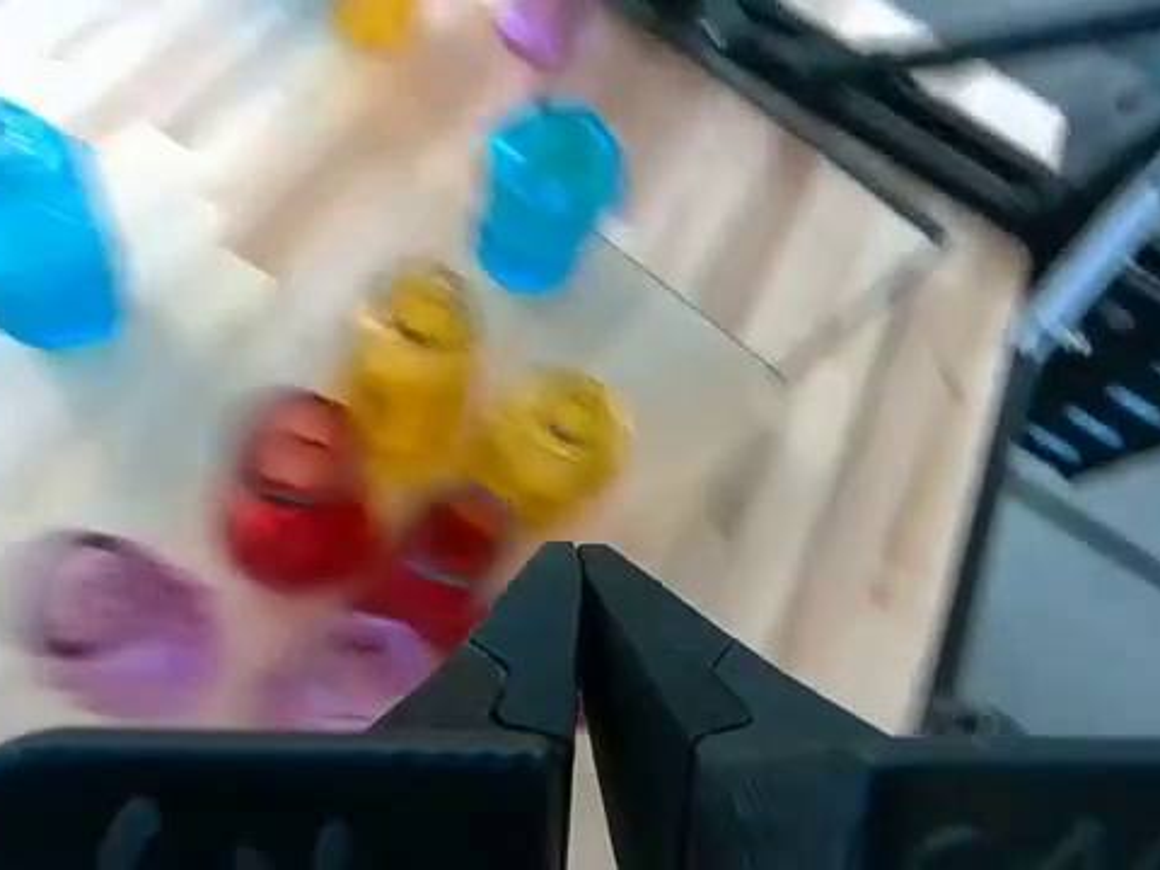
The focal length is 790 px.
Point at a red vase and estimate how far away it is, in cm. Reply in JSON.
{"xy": [300, 530], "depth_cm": 28.1}
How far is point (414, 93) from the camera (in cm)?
53.4
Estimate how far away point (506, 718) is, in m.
0.060
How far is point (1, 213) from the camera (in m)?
0.315
